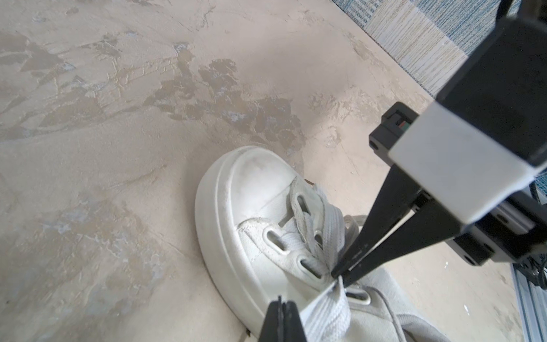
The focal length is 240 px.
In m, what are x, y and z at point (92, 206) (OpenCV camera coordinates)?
(-0.122, 0.023, 0.170)

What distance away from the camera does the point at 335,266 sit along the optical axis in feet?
0.541

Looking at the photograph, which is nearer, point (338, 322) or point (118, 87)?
point (338, 322)

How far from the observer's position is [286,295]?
0.505ft

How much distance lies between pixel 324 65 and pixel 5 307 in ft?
1.467

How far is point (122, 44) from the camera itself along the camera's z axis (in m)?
0.252

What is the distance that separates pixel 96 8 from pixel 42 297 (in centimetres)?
25.9

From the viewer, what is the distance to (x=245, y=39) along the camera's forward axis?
0.357 meters

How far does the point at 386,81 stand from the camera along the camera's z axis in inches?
20.92

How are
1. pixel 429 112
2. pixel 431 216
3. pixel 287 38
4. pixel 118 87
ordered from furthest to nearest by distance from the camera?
pixel 287 38
pixel 118 87
pixel 431 216
pixel 429 112

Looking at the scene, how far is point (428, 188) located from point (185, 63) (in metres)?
0.278

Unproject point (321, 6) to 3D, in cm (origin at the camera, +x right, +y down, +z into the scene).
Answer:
(11.4, -36.0, 57.2)

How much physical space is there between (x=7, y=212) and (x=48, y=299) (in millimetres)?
56

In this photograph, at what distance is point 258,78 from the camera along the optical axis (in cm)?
32.5

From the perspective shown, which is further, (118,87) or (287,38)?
(287,38)

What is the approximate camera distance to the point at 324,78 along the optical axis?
408mm

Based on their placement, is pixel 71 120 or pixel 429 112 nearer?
pixel 429 112

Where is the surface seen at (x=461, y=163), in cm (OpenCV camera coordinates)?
(5.3, -0.2, 6.6)

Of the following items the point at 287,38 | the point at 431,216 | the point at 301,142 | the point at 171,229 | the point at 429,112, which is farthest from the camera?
the point at 287,38

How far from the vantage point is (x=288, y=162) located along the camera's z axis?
273 mm

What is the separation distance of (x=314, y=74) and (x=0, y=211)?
1.243 feet

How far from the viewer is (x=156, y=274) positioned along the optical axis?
16.6cm

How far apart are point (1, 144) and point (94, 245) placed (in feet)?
0.285
